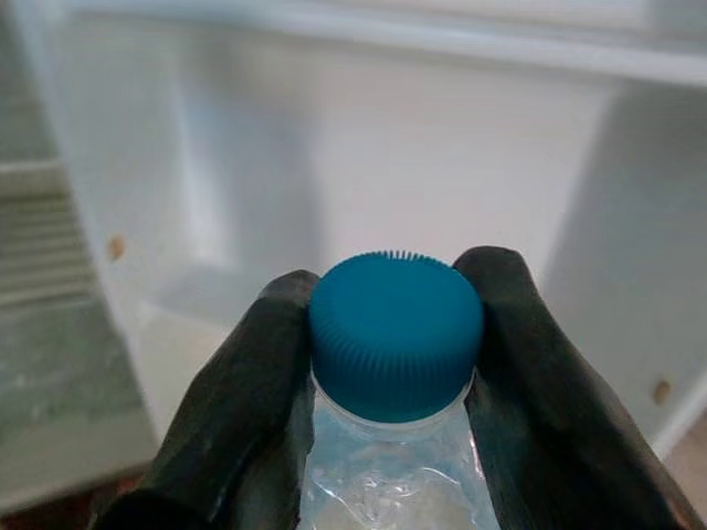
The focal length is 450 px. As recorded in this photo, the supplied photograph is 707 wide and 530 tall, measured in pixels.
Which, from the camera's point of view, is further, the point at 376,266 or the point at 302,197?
the point at 302,197

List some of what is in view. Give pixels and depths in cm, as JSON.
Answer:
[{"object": "blue cap", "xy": [396, 334], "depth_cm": 7.0}]

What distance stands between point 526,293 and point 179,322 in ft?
1.133

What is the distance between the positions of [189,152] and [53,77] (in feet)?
0.317

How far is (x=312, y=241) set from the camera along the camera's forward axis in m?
0.329

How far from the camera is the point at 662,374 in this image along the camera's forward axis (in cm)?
22.8

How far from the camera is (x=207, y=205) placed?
1.116 feet

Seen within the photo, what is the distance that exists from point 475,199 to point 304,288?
214 millimetres

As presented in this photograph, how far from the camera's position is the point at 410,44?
0.651 feet

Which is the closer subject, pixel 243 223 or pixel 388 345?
pixel 388 345

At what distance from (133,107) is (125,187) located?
5.0cm

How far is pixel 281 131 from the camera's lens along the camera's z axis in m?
0.288

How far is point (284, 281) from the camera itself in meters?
0.083

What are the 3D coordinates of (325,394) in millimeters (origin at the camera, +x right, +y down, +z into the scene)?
(-5, 23, 77)

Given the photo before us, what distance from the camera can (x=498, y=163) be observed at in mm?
258

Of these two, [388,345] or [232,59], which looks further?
[232,59]

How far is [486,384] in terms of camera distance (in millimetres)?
72

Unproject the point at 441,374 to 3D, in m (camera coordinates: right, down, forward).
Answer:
(0.014, 0.017, 0.069)
